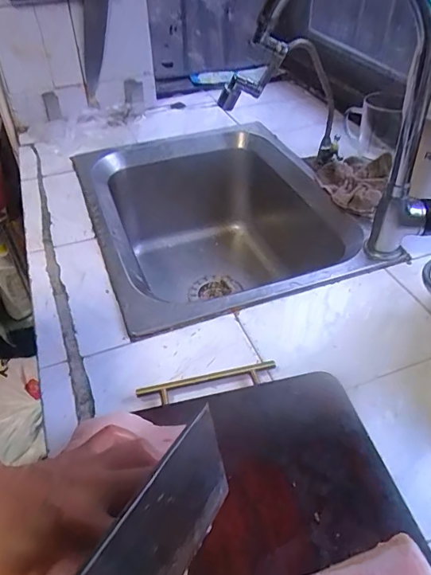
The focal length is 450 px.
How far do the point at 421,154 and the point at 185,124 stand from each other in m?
0.52

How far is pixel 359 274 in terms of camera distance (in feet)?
1.99

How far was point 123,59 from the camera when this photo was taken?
0.93 metres

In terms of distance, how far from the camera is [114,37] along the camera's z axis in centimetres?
90.1

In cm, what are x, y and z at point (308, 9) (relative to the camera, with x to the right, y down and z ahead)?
(21.1, -63.2, 102.3)

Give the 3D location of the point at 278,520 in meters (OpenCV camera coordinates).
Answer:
(0.051, 0.186, 0.358)

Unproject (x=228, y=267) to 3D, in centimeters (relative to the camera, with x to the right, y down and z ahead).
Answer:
(2.7, -4.2, 92.5)

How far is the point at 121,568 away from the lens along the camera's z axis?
213 mm

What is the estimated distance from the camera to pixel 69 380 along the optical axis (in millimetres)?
491

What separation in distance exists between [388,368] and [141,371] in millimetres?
277

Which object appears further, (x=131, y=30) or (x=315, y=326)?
(x=131, y=30)

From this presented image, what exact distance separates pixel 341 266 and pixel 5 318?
0.90 meters

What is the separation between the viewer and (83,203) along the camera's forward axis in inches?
29.43

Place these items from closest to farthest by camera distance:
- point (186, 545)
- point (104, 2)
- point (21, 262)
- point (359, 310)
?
1. point (186, 545)
2. point (359, 310)
3. point (104, 2)
4. point (21, 262)

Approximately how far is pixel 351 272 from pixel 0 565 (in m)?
0.50

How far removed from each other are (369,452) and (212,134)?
713mm

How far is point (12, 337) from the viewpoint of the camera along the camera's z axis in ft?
3.88

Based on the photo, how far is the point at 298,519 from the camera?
360 millimetres

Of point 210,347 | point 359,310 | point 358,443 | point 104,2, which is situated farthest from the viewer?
point 104,2

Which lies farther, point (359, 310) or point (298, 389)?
point (359, 310)

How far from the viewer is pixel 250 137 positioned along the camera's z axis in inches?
35.74

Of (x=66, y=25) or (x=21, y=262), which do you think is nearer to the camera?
(x=66, y=25)

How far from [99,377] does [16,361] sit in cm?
75.2
